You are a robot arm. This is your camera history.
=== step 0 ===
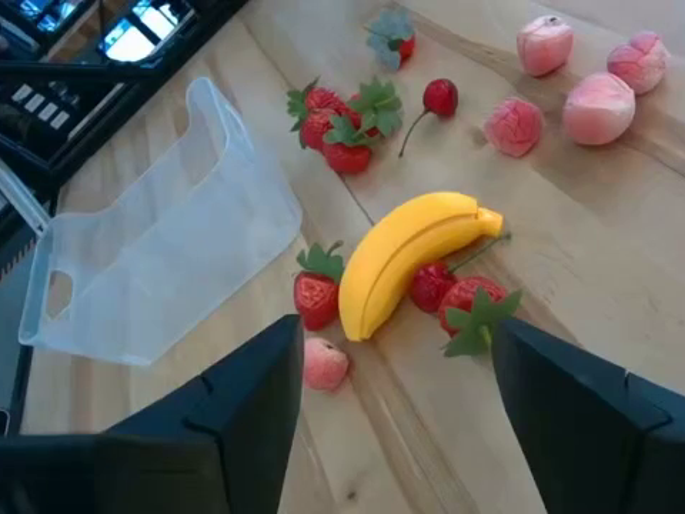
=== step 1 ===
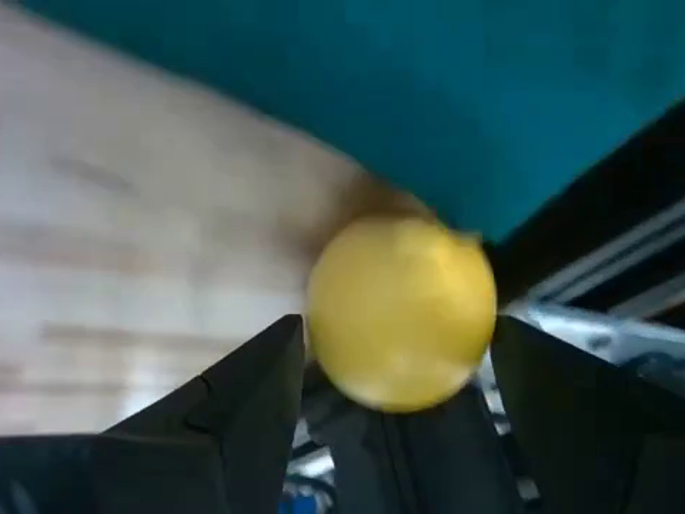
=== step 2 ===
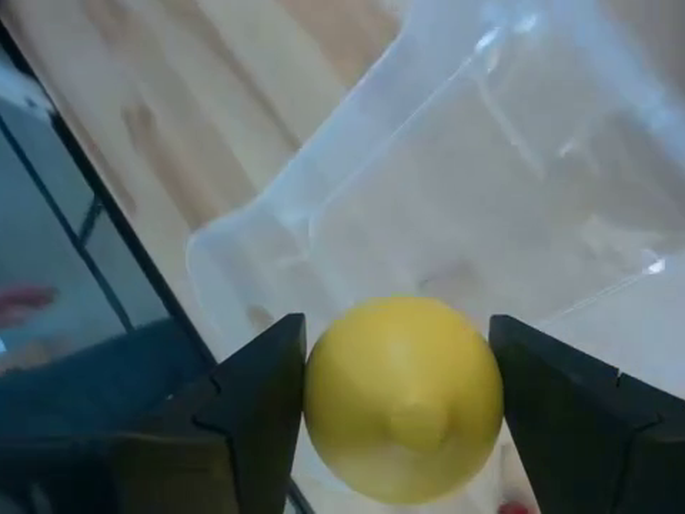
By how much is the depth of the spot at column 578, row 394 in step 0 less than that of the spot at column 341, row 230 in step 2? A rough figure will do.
0.20 metres
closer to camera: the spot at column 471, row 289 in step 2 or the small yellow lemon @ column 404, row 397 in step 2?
the small yellow lemon @ column 404, row 397 in step 2
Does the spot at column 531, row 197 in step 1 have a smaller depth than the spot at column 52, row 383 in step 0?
yes
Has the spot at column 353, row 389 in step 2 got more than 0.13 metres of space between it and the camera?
no
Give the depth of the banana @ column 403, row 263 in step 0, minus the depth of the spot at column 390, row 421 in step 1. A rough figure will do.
0.07 metres
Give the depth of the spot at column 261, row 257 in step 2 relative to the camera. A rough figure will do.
0.32 metres
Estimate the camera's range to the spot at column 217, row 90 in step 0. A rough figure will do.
0.54 metres
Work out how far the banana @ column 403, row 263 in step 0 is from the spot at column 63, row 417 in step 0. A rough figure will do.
0.33 metres
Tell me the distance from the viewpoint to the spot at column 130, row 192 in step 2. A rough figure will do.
0.39 metres
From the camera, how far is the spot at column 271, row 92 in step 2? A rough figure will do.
0.28 metres
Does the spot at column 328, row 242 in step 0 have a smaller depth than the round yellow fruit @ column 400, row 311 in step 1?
no
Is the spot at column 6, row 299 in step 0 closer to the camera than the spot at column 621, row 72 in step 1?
no
